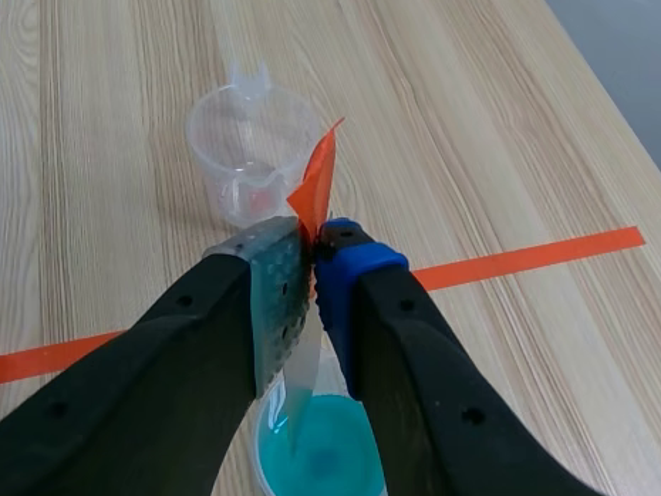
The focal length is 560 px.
**From the camera, how far is pixel 351,138, in m? Leave out the unit.**
0.514

**In the actual world, pixel 161,6 is how far from pixel 536,216, in m? Leave out the unit.**
0.434

**Which one is more in the foreground, pixel 161,6 or pixel 174,184?**
pixel 174,184

**camera to pixel 20,347 distance pls
Use m. Leave out the unit.**
0.400

